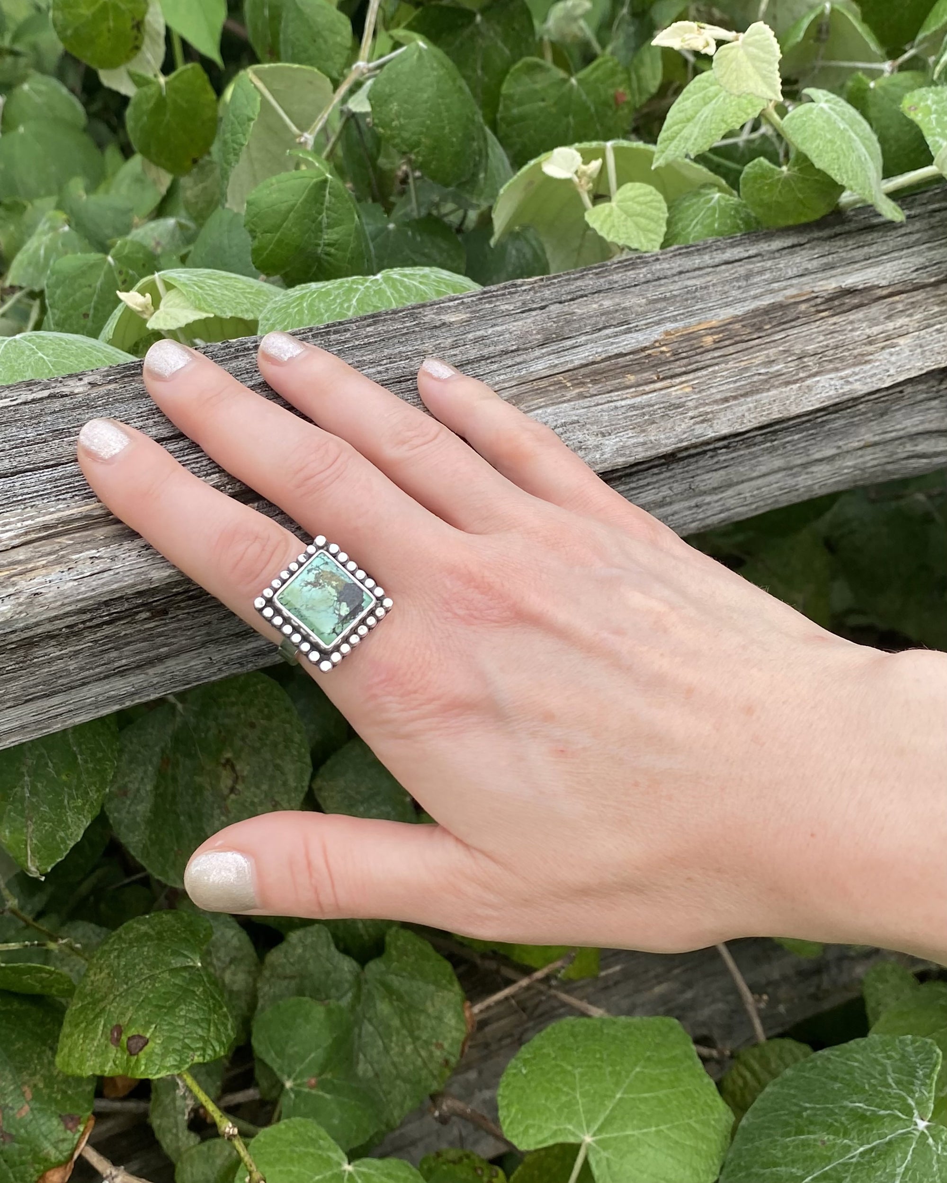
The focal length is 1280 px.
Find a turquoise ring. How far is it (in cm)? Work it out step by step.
Pixel: (322, 604)
Endpoints: (278, 630), (370, 578)
Span in pixels = √((370 - 278)² + (630 - 578)²) = 106 px
Physical span ≈ 2.2 cm
Depth = focal length × physical span / span in pixels = 1280 × 2.2 / 106 = 26.6 cm
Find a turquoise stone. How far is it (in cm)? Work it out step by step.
Pixel: (325, 599)
Endpoints: (288, 580), (360, 616)
Span in pixels = √((360 - 288)² + (616 - 580)²) = 80 px
Physical span ≈ 1.7 cm
Depth = focal length × physical span / span in pixels = 1280 × 1.7 / 80 = 27.2 cm
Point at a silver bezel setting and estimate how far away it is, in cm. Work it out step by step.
Pixel: (306, 634)
Endpoints: (278, 642), (370, 575)
Span in pixels = √((370 - 278)² + (642 - 575)²) = 114 px
Physical span ≈ 2.3 cm
Depth = focal length × physical span / span in pixels = 1280 × 2.3 / 114 = 25.8 cm
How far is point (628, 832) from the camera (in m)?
0.256
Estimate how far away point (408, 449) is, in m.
0.281
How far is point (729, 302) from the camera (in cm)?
30.8
